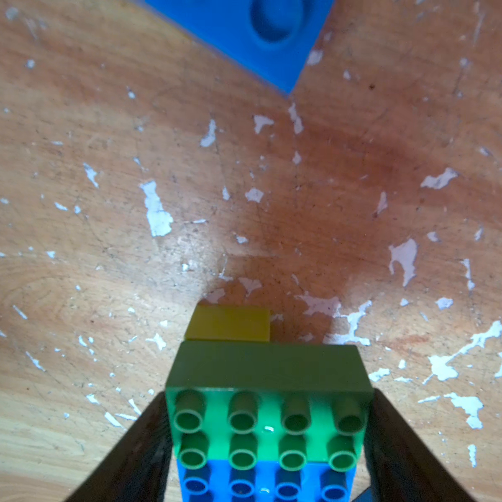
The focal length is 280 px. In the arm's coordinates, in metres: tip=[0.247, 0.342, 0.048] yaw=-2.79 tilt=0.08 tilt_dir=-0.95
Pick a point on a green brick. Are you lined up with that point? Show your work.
Green brick: at (291, 385)
Where the gripper would land: (272, 406)
Gap right in the picture ~ 0.005 m
Gap up in the picture ~ 0.019 m
Picture right, in the arm's axes = (cos(yaw), sin(yaw)) = (cos(-2.79), sin(-2.79)) = (-0.939, -0.344)
Picture up, in the arm's axes = (-sin(yaw), cos(yaw)) = (0.344, -0.939)
Move = gap right * picture right + gap up * picture up = 0.005 * (-0.939, -0.344) + 0.019 * (0.344, -0.939) = (0.002, -0.020) m
New position = tip + move = (0.247, 0.342) + (0.002, -0.020) = (0.249, 0.322) m
Distance to move = sqrt(0.002**2 + (-0.020)**2) = 0.02010 m
Lined up (within 0.02 m)? 0.02010 >= 0.02, so no
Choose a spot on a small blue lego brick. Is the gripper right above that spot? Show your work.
Small blue lego brick: at (274, 44)
Where the gripper would land: (272, 406)
Gap right in the picture ~ -0.001 m
Gap up in the picture ~ 0.094 m
Picture right, in the arm's axes = (cos(yaw), sin(yaw)) = (cos(-2.79), sin(-2.79)) = (-0.939, -0.344)
Picture up, in the arm's axes = (-sin(yaw), cos(yaw)) = (0.344, -0.939)
Move = gap right * picture right + gap up * picture up = -0.001 * (-0.939, -0.344) + 0.094 * (0.344, -0.939) = (0.033, -0.088) m
New position = tip + move = (0.247, 0.342) + (0.033, -0.088) = (0.280, 0.254) m
Distance to move = sqrt(0.033**2 + (-0.088)**2) = 0.094 m
Lined up (within 0.02 m)? 0.094 >= 0.02, so no
